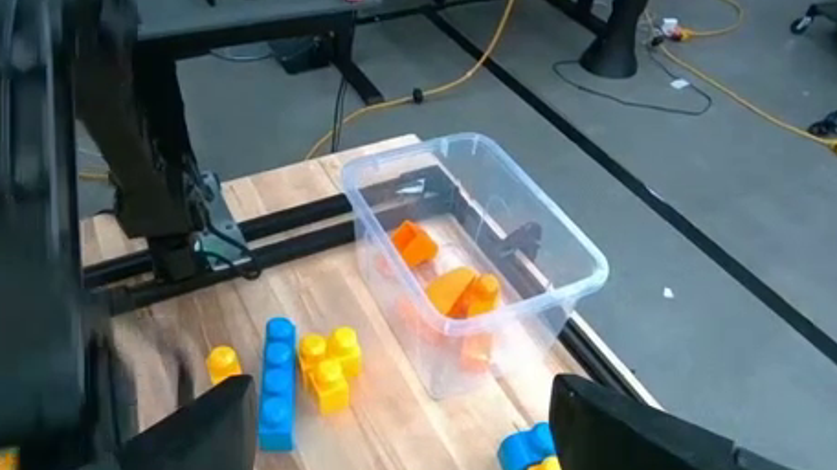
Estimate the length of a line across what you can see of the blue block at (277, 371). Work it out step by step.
True size ≈ 13.5 cm
Opposite edges: (277, 318), (277, 450)
Apparent size = 450 - 318 = 132 px
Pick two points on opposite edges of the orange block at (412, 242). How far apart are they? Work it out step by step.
True size ≈ 5.8 cm
Opposite edges: (398, 226), (427, 260)
Apparent size = √((427 - 398)² + (260 - 226)²) = 45 px
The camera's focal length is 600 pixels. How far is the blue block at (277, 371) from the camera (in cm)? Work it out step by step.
Depth = focal length × true size / apparent size = 600 × 13.5 / 132 = 61.4 cm
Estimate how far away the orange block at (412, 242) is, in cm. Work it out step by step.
Depth = focal length × true size / apparent size = 600 × 5.8 / 45 = 77.3 cm
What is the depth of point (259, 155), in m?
2.35
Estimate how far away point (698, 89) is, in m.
2.88
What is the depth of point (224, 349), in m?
0.62
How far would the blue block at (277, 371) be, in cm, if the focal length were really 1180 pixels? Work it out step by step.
Depth = focal length × true size / apparent size = 1180 × 13.5 / 132 = 120.7 cm
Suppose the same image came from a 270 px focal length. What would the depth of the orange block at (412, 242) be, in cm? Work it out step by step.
Depth = focal length × true size / apparent size = 270 × 5.8 / 45 = 34.8 cm
